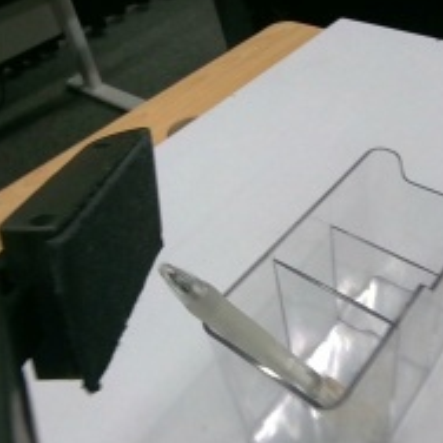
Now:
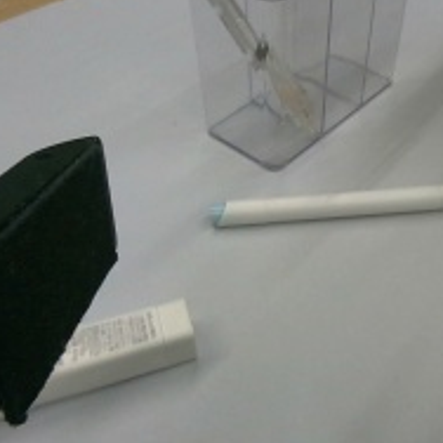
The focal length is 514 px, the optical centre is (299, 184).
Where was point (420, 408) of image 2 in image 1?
out of view
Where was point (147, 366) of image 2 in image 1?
out of view
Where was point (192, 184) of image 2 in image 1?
out of view
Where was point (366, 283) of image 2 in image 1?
out of view
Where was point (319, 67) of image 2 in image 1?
[385, 399]
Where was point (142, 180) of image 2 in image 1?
out of view
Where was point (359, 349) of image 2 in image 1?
out of view
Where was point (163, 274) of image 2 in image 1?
out of view
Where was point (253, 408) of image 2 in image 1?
out of view
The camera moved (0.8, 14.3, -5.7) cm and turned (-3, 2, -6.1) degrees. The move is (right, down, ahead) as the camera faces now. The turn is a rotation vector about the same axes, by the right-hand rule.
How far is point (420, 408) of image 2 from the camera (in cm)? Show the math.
In image 1: out of view, so can't triangulate
Estimated depth: about 19.6 cm
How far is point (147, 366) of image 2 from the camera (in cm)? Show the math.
In image 1: out of view, so can't triangulate
Estimated depth: about 19.8 cm
